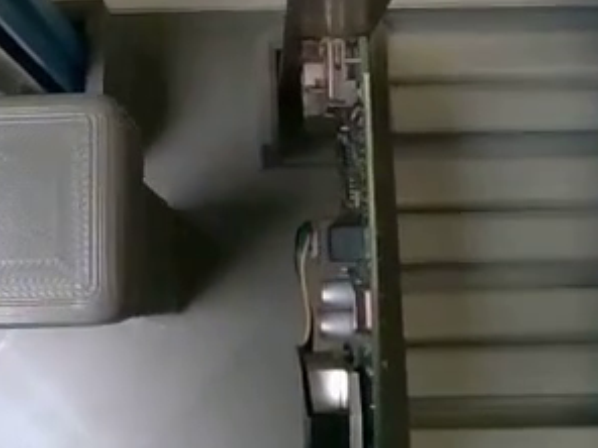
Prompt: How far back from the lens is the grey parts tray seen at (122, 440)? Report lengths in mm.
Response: About 229 millimetres from the camera.

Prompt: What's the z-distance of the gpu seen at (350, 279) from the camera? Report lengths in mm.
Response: Approximately 162 millimetres.

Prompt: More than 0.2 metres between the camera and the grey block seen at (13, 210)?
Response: No

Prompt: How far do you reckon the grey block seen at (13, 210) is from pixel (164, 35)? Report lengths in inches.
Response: Just about 6.3 inches.

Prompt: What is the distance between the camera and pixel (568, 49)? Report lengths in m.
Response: Estimated at 0.249 metres.

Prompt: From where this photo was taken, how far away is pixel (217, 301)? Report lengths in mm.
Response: Estimated at 235 millimetres.

